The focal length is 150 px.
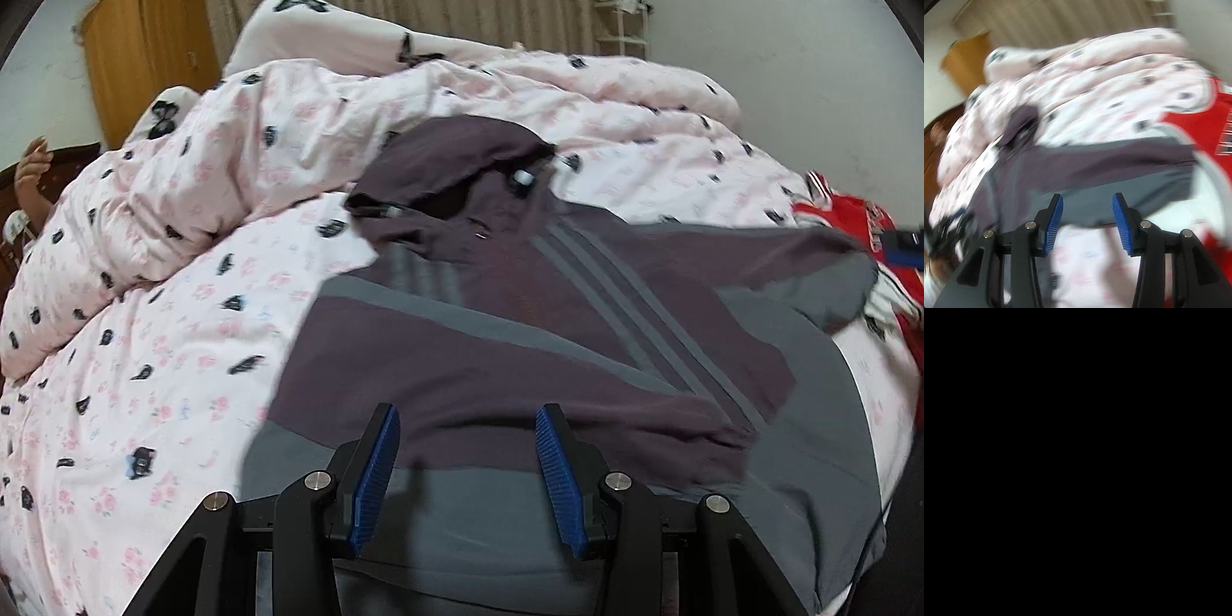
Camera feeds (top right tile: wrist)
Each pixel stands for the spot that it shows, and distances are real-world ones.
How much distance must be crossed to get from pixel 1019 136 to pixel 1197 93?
1.678ft

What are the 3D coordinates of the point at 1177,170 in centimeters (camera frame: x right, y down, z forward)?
(12.3, 1.9, 15.0)

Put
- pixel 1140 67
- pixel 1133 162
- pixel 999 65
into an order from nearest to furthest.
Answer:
pixel 1133 162 < pixel 1140 67 < pixel 999 65

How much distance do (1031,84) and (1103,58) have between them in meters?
0.309

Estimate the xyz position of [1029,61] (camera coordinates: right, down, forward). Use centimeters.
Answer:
(-28.3, -52.1, 66.8)

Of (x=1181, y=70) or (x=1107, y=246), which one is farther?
(x=1181, y=70)

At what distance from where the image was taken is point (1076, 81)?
411 millimetres

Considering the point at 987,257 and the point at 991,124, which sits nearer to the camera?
the point at 987,257

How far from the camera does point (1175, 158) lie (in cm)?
15.5

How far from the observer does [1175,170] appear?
0.150 m

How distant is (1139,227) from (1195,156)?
0.153 m

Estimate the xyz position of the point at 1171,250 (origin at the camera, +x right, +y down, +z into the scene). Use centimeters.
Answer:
(5.2, 5.4, 5.5)

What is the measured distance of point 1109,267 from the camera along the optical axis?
5.39 inches

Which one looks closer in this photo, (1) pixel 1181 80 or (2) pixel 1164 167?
(2) pixel 1164 167

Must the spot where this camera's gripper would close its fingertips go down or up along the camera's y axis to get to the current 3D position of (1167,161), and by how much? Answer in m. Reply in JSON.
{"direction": "up", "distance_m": 0.033}

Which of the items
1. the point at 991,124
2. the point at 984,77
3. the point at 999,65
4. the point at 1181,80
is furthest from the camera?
the point at 984,77

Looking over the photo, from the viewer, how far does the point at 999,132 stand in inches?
22.32

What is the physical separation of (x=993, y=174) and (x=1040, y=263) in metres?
0.338

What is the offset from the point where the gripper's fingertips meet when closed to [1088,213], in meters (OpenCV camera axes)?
(0.004, 0.039, 0.058)

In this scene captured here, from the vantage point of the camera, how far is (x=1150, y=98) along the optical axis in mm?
292

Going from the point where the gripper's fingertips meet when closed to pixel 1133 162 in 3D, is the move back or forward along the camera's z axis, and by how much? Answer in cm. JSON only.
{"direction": "forward", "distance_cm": 6.1}

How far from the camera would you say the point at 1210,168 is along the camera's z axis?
128mm

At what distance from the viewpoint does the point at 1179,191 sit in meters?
0.141

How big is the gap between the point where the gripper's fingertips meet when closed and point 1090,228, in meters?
0.085

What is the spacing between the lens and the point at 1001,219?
262 millimetres

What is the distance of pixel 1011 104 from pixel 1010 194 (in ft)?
1.229

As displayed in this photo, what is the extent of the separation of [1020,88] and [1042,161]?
14.91 inches
